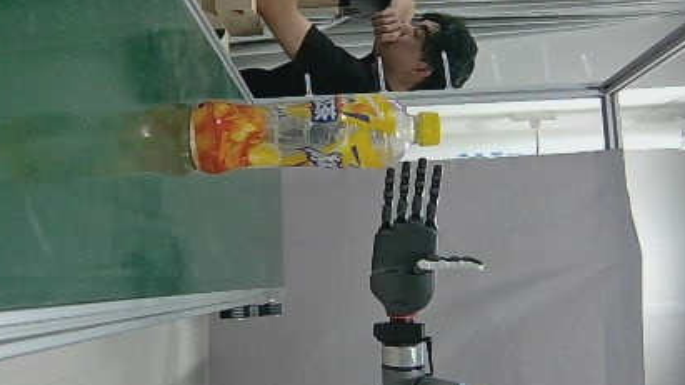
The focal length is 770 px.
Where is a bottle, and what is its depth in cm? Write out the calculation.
Position in the image: (335, 130)
Edges: (314, 99), (316, 165)
Apparent size = √((316 - 314)² + (165 - 99)²) = 66 px
Actual size ≈ 6.5 cm
Depth = focal length × actual size / apparent size = 770 × 6.5 / 66 = 75.8 cm
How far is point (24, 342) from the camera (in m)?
0.325
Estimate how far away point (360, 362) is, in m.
1.645
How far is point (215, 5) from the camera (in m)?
1.965
